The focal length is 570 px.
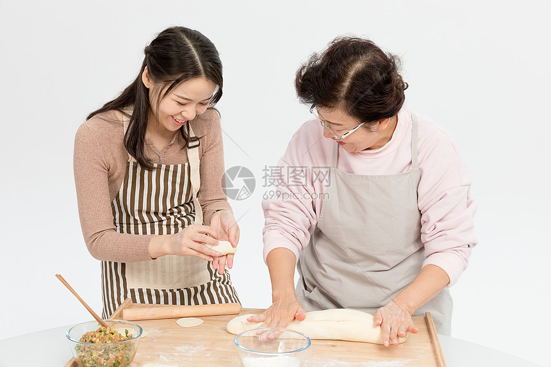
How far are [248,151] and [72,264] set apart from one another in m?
2.19

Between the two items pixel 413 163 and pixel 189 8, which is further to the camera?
pixel 189 8

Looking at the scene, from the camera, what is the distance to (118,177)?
198 centimetres

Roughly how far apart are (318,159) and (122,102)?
2.34 feet

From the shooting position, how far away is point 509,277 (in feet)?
12.5

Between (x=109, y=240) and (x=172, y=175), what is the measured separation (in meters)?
0.34

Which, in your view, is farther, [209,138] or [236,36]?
[236,36]

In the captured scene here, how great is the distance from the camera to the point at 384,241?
6.21ft

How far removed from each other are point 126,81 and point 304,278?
265 centimetres

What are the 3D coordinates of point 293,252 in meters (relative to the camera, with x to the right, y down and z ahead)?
(0.06, 0.23, 1.87)

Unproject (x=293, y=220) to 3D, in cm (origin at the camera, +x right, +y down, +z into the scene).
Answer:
(6, 12, 192)

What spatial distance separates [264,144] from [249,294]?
1.65 meters

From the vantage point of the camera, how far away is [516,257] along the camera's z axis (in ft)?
13.1

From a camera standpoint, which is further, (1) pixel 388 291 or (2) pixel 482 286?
(2) pixel 482 286

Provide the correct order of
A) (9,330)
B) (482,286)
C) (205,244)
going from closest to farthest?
(205,244) < (9,330) < (482,286)

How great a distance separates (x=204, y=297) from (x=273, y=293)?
1.61 ft

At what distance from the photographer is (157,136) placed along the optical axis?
6.68ft

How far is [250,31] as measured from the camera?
12.6ft

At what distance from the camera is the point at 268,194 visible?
2.04 m

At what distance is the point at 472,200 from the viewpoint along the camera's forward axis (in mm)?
1873

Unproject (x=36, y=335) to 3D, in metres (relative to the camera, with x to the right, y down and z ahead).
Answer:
(-0.71, 0.45, 1.67)

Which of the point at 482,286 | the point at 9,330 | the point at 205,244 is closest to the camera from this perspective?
the point at 205,244

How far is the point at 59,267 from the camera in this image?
3.88 m
